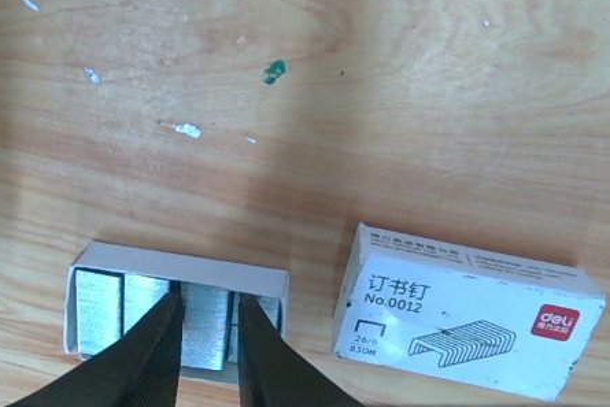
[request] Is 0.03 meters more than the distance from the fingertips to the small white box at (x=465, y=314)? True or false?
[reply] false
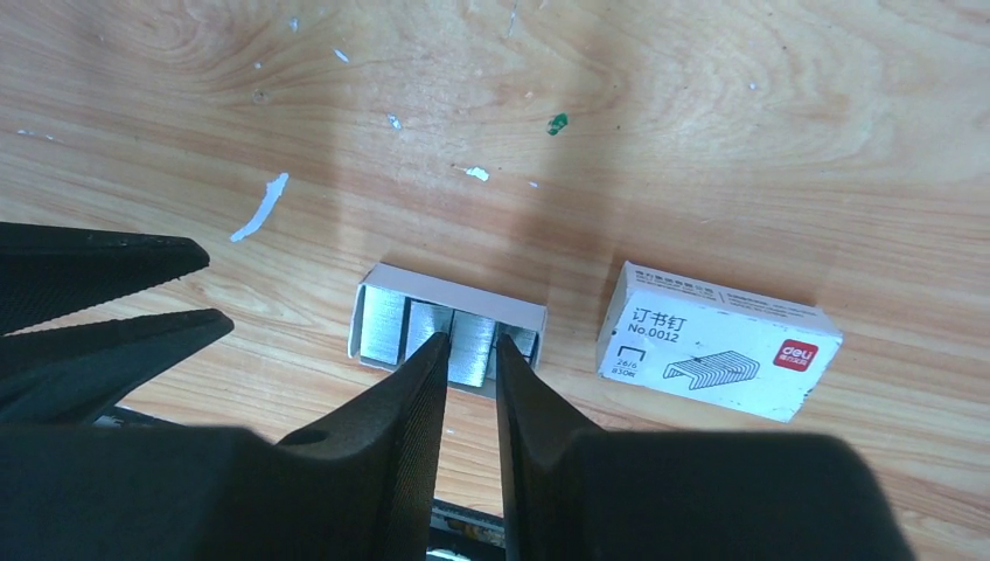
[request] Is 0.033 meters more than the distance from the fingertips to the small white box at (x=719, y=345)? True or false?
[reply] false
